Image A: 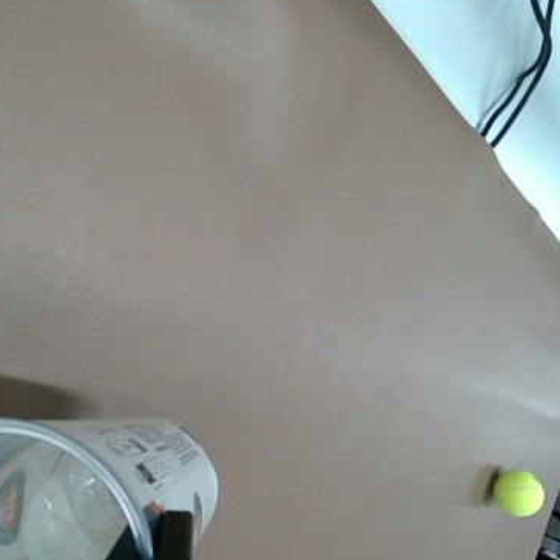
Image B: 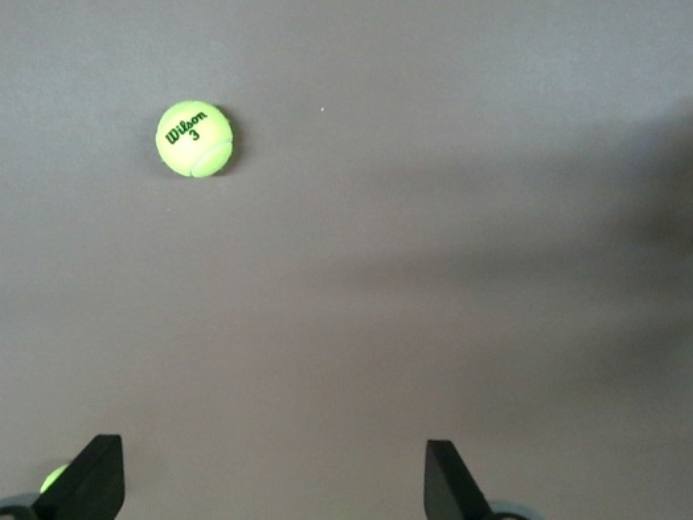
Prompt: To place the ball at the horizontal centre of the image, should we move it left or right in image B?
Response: Right

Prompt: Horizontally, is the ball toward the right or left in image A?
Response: Right

